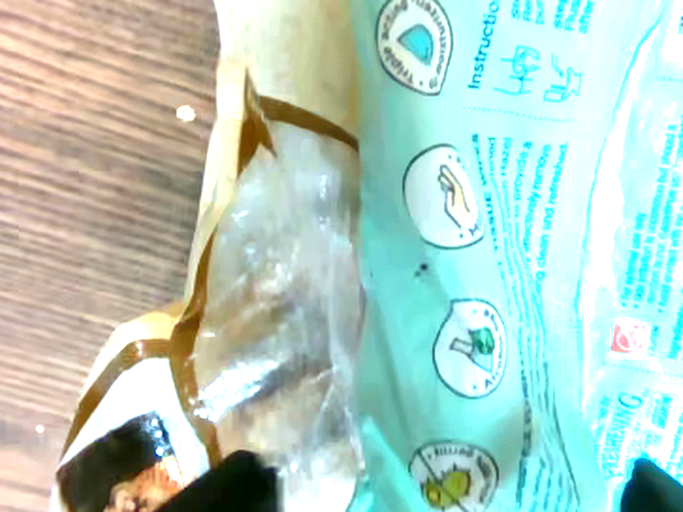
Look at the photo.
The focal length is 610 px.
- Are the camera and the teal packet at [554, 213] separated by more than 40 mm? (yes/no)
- Yes.
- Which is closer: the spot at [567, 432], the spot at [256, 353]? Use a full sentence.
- Looking at the spot at [567, 432] and the spot at [256, 353], what sits nearer the lens is the spot at [567, 432].
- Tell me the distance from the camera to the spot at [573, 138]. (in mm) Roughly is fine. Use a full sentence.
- The spot at [573, 138] has a depth from the camera of 83 mm.
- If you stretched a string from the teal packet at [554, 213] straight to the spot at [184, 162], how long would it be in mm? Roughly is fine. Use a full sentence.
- The distance of the teal packet at [554, 213] from the spot at [184, 162] is about 93 mm.
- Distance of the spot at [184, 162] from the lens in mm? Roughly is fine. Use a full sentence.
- In camera coordinates, the spot at [184, 162] has a depth of 150 mm.
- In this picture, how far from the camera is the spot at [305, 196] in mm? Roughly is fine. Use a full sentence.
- The camera is separated from the spot at [305, 196] by 111 mm.
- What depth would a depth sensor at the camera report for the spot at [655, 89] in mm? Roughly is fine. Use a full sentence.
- The camera sees the spot at [655, 89] at a depth of 81 mm.
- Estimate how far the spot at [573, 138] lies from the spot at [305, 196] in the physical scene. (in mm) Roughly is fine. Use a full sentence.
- Measured in 3D, the distance from the spot at [305, 196] to the spot at [573, 138] is 48 mm.
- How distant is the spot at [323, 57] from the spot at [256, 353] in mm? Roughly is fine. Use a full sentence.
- The vector from the spot at [256, 353] to the spot at [323, 57] has a length of 59 mm.
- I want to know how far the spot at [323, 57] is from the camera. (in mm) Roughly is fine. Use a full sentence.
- The z-distance from the camera to the spot at [323, 57] is 96 mm.
